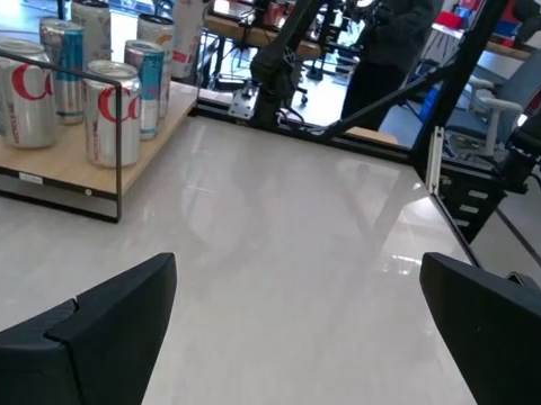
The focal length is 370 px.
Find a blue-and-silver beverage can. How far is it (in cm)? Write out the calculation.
Pixel: (143, 51)
Edge pixels: (144, 41), (144, 140)
Size in pixels = 140 - 41 = 99 px
Actual size ~ 14.0 cm
Distance = focal length * actual size / size in pixels = 370 * 14.0 / 99 = 52.3 cm
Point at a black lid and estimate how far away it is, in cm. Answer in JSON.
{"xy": [153, 18], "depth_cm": 54.5}
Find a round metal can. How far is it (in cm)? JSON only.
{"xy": [61, 33], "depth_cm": 47.7}
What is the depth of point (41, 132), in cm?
45.7
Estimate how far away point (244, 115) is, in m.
0.836
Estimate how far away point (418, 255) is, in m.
0.591
